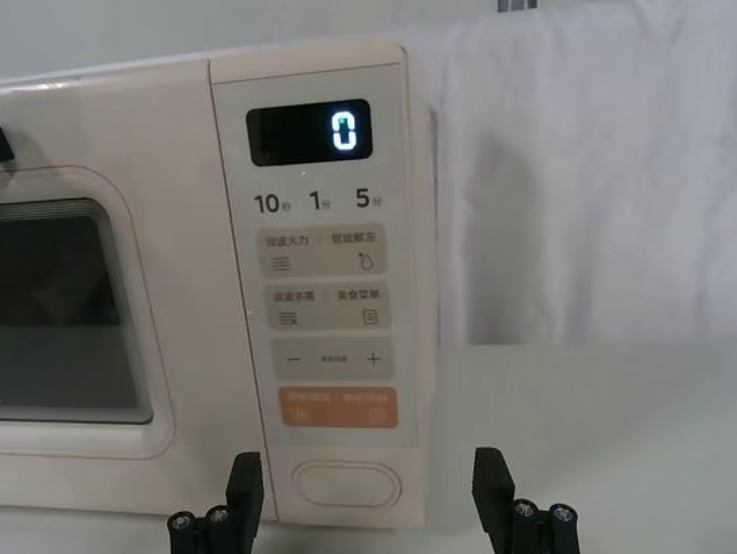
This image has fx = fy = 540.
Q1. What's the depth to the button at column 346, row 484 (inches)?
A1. 10.8 inches

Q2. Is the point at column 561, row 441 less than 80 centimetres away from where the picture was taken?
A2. yes

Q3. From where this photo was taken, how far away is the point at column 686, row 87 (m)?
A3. 0.499 metres

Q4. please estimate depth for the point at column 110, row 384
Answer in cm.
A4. 27.9 centimetres

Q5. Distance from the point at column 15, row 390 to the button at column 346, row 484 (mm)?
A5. 195 millimetres

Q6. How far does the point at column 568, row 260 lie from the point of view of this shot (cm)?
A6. 56.4 centimetres

